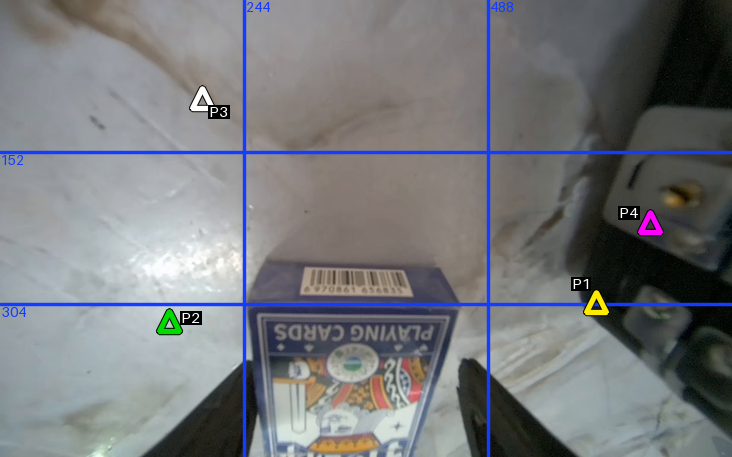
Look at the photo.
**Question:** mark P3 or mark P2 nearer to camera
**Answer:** mark P3

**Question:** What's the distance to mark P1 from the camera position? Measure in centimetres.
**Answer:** 8.2

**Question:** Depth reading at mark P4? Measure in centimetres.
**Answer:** 6.5

